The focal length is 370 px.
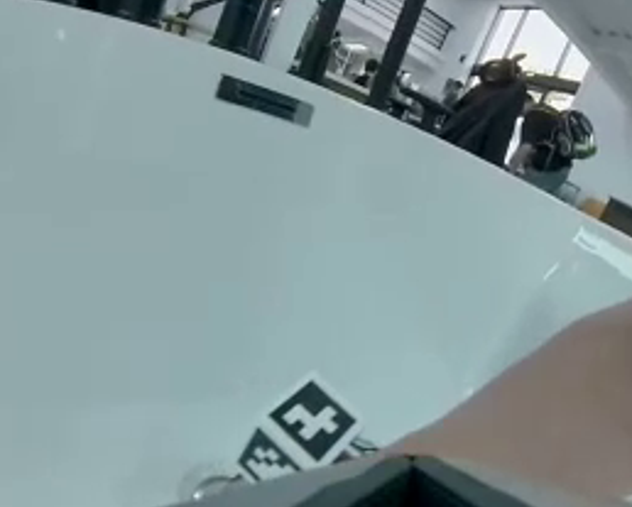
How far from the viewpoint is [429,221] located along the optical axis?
1.667 ft

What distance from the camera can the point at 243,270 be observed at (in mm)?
444

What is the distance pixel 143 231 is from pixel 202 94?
0.510 ft

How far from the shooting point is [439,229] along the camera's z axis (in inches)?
20.22

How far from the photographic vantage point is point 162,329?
0.423 meters

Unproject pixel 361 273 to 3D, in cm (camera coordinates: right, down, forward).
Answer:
(5.9, 2.6, 49.1)

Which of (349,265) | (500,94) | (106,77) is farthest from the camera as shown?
(500,94)

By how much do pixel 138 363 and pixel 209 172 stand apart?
0.230 m

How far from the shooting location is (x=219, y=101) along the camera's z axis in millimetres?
397

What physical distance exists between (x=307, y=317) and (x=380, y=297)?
4.19 inches

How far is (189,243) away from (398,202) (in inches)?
10.43

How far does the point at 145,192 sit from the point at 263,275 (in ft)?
0.525

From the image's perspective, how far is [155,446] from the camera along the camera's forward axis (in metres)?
0.429

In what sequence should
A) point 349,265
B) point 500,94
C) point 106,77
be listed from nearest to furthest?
point 106,77 → point 349,265 → point 500,94

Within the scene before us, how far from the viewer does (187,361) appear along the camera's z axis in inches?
17.16

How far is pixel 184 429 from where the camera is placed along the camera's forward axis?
1.446 feet

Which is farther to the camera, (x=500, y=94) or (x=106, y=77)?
(x=500, y=94)

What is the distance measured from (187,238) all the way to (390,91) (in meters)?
0.328

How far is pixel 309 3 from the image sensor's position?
255.5cm

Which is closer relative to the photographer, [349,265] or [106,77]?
[106,77]

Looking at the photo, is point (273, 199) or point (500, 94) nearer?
point (273, 199)

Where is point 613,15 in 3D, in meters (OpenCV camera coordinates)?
(2.932, -2.619, 2.732)

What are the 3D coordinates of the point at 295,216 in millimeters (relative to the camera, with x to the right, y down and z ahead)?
(-25, -44, 450)
